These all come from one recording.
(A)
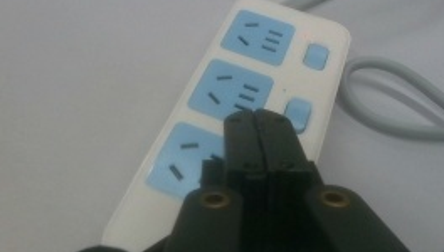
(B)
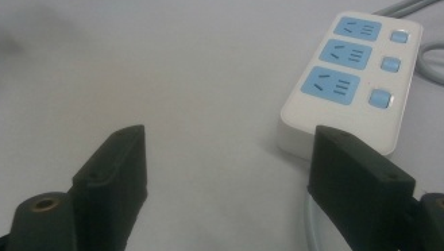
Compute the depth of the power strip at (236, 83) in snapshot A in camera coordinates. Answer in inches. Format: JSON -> {"estimate_in": 7.1}
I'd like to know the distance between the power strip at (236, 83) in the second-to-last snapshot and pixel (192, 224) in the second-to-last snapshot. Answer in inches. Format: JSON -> {"estimate_in": 4.9}
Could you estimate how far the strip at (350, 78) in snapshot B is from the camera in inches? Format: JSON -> {"estimate_in": 8.5}
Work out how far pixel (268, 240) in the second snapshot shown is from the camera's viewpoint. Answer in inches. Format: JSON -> {"estimate_in": 6.7}
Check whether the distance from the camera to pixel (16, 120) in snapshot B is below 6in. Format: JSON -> {"estimate": false}
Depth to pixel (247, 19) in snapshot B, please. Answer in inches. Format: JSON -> {"estimate_in": 13.3}
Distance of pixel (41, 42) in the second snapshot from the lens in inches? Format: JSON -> {"estimate_in": 12.9}
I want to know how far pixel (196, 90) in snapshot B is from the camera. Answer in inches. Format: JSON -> {"estimate_in": 10.2}
